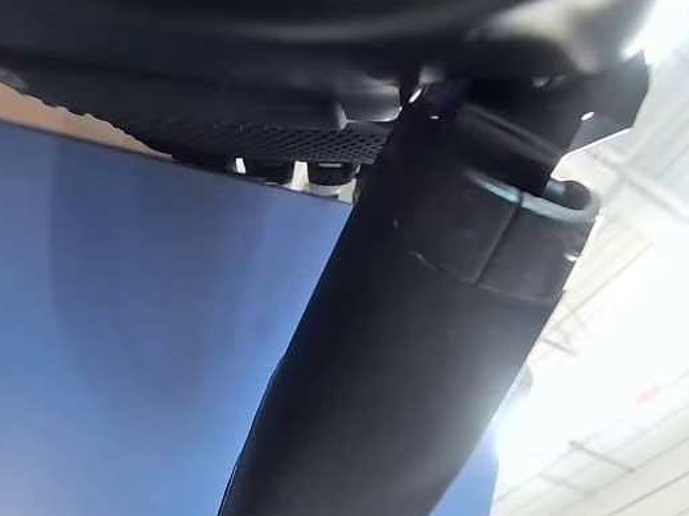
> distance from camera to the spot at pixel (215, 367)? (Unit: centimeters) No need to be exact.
12
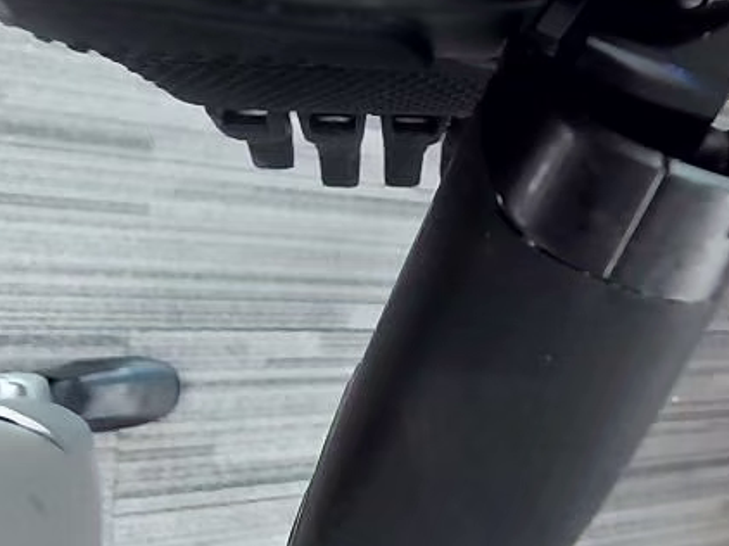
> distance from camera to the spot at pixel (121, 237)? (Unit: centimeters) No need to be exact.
59
